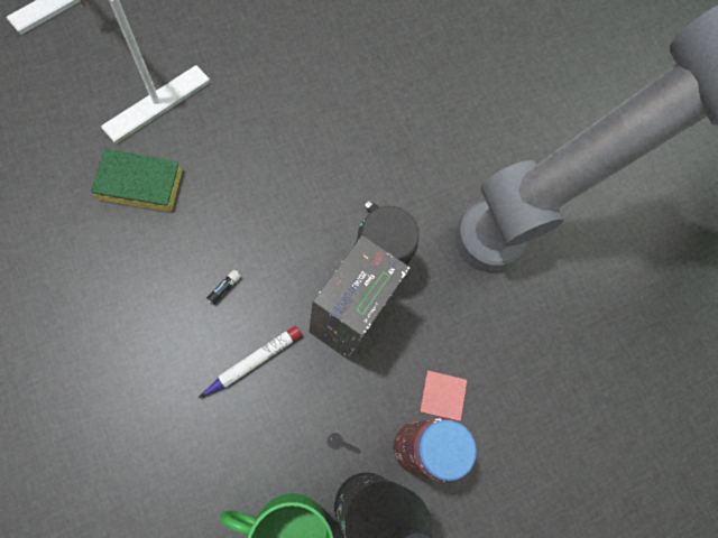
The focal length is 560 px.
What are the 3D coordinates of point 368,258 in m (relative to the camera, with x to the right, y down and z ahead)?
(0.010, -0.011, 0.577)

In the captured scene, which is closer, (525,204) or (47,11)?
(525,204)

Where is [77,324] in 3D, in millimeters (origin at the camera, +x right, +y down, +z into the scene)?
(-349, 69, 694)

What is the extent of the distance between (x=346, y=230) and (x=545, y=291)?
28.9cm

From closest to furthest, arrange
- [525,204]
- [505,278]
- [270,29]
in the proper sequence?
[525,204] → [505,278] → [270,29]

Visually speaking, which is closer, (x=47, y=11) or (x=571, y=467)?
(x=571, y=467)

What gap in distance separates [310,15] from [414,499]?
2.341 feet

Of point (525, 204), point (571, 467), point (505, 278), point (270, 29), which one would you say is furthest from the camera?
point (270, 29)

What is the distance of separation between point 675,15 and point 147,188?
899 mm

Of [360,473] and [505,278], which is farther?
[505,278]

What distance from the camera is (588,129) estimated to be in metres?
0.57

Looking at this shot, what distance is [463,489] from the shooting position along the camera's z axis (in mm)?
687

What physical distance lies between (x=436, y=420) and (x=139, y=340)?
38.0cm

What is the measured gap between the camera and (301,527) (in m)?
0.65

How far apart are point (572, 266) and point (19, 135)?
30.81 inches

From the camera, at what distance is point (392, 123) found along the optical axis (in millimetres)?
824

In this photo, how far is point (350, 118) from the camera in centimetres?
82.0

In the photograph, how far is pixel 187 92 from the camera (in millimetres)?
791

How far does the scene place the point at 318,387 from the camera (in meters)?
0.70

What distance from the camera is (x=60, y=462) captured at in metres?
0.65

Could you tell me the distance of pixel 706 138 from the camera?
87.7 centimetres

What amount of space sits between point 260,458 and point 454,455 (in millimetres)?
249

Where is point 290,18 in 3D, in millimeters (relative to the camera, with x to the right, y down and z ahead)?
(-106, -385, 859)
